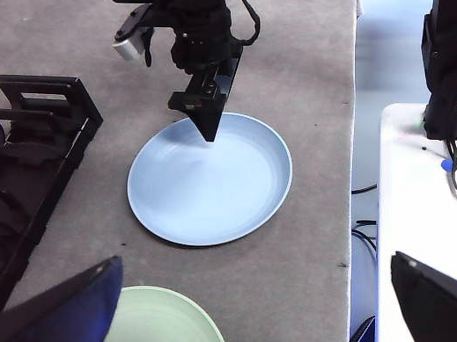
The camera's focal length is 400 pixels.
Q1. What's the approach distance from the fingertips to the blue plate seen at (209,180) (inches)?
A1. Something like 14.1 in.

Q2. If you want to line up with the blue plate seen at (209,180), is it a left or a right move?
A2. The answer is left.

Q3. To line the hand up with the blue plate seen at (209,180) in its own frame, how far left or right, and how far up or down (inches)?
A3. Move 2.4 in left and 3.9 in down.

